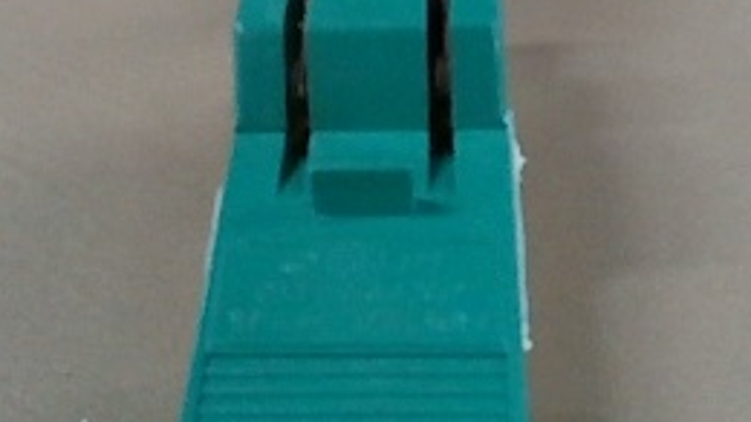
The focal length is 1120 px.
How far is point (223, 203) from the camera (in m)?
0.163
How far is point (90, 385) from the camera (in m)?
0.179
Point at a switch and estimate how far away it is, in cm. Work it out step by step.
Pixel: (365, 310)
Edges: (212, 242), (524, 242)
Size in pixels = 524 − 212 = 312 px
Actual size ≈ 4.3 cm
Depth = focal length × actual size ÷ size in pixels = 1120 × 4.3 ÷ 312 = 15.4 cm
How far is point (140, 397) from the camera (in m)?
0.177
